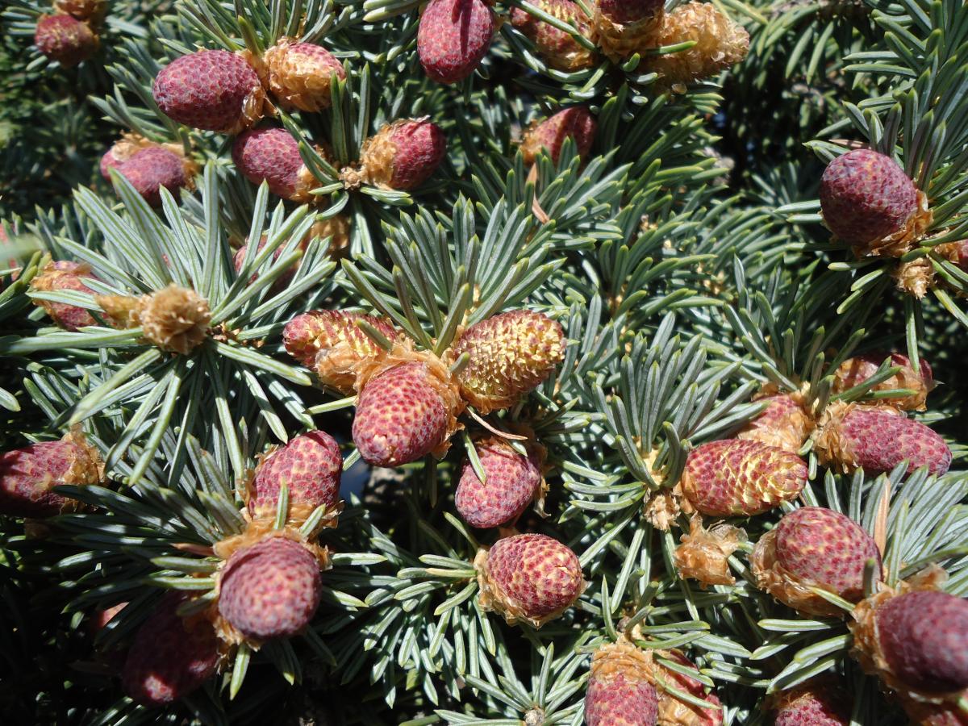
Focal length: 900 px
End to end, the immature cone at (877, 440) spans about 2.1cm.
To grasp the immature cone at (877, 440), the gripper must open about 1.0cm.
